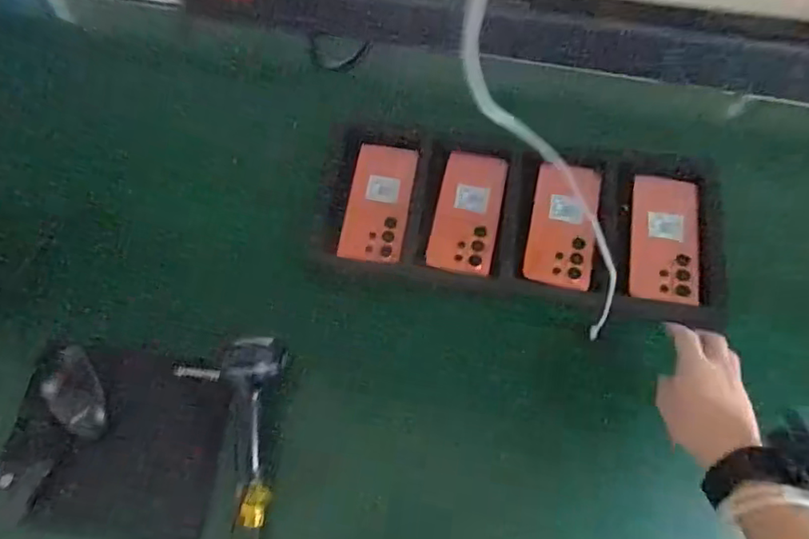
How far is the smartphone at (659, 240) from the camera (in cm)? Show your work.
Edges: (669, 178), (663, 302)
True size across the view ≈ 14.9 cm
Size in pixels = sqrt((669 - 663)^2 + (302 - 178)^2) = 124 px
Focal length ≈ 580 px
Depth = focal length * true size / size in pixels = 580 * 14.9 / 124 = 69.7 cm
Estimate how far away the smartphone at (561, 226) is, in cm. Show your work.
Edges: (573, 167), (555, 287)
True size across the view ≈ 14.7 cm
Size in pixels = sqrt((573 - 555)^2 + (287 - 167)^2) = 121 px
Depth = focal length * true size / size in pixels = 580 * 14.7 / 121 = 70.5 cm
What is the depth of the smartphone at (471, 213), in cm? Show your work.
Edges: (479, 154), (455, 272)
True size across the view ≈ 14.9 cm
Size in pixels = sqrt((479 - 455)^2 + (272 - 154)^2) = 120 px
Depth = focal length * true size / size in pixels = 580 * 14.9 / 120 = 72.0 cm
